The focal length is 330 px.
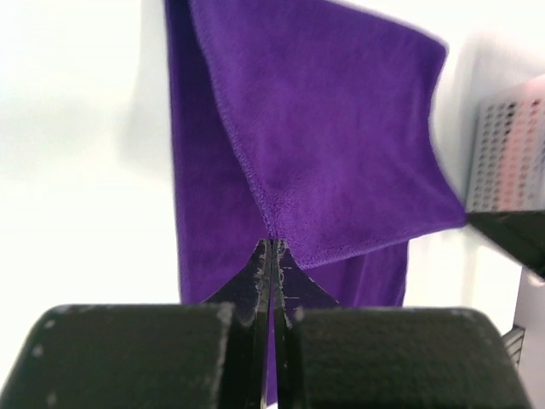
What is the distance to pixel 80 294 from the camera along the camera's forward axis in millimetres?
212

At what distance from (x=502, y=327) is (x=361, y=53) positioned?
0.619m

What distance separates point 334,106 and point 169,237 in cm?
17.9

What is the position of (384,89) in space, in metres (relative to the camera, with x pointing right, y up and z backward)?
(0.108, 0.117, -0.329)

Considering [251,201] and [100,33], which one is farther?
[251,201]

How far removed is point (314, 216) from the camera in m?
0.262

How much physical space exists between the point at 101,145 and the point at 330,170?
17.5cm

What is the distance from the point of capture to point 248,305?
0.077 m

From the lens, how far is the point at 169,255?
0.241m

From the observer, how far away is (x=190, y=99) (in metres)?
0.227

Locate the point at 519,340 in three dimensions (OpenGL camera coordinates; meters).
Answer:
(0.514, -0.281, -0.695)

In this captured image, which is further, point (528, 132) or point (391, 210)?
point (528, 132)

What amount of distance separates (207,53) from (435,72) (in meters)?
0.269

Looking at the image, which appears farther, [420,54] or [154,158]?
[420,54]

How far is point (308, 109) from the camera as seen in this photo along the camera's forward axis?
0.278 metres

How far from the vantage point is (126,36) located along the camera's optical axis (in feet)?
0.663

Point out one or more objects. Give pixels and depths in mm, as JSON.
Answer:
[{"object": "purple towel", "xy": [332, 145], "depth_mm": 291}, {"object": "white slotted basket", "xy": [511, 145], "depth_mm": 397}]

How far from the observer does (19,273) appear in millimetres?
192
